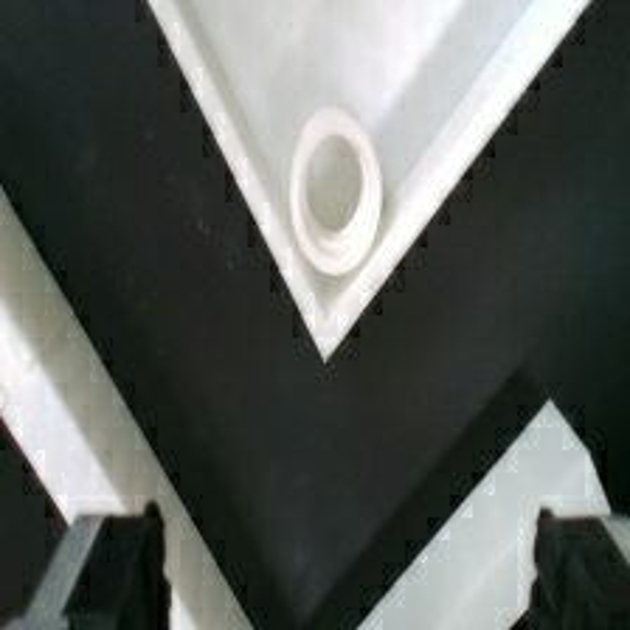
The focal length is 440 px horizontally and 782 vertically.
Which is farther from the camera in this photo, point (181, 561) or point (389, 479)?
point (389, 479)

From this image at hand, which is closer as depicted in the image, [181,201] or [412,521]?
[181,201]

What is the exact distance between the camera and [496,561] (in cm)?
18.7

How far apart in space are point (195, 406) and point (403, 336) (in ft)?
0.306

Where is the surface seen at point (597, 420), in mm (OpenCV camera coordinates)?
(128, 29, 206)

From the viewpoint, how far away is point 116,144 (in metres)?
0.177

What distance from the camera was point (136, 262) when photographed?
0.185 m

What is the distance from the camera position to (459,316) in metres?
0.194

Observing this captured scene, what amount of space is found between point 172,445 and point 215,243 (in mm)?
56

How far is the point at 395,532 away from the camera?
21.1cm

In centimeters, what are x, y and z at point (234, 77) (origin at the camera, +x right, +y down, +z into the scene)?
(-3.3, -5.1, 17.3)

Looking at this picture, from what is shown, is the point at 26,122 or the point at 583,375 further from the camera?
the point at 583,375

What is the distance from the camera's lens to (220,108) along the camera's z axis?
0.499 ft

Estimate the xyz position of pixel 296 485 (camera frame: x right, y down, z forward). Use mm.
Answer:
(-11, 45, 205)

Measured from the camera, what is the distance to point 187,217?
182mm

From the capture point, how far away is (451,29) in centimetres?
17.4

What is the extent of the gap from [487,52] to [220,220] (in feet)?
0.372

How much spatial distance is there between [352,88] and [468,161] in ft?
0.155

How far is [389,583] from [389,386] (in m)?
0.058

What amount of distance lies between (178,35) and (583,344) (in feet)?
0.598

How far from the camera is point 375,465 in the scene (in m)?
0.205
